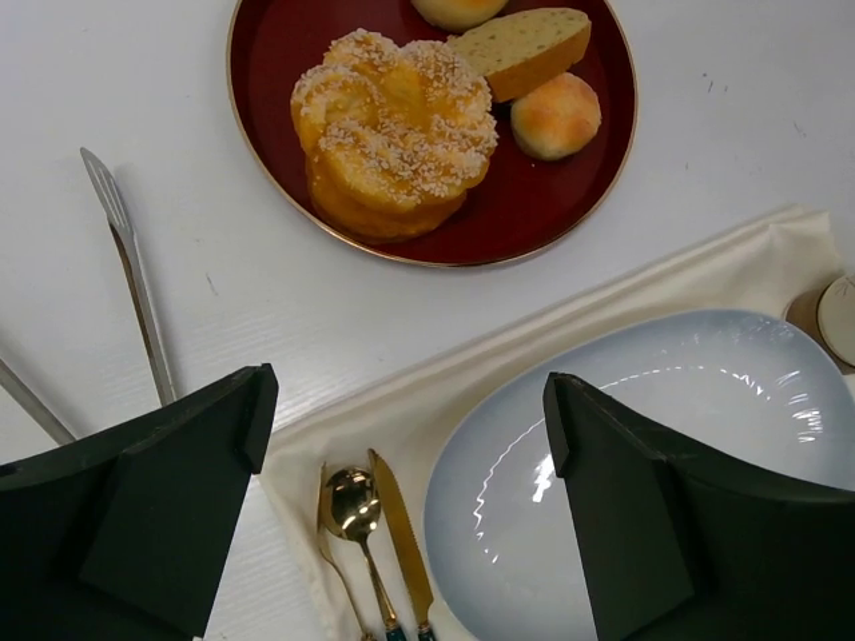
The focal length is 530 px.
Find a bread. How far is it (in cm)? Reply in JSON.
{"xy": [556, 119], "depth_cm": 36.6}
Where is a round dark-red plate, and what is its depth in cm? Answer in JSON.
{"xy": [529, 200], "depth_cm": 39.0}
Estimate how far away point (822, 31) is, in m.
0.47
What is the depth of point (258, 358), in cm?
34.5
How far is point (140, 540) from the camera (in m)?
0.09
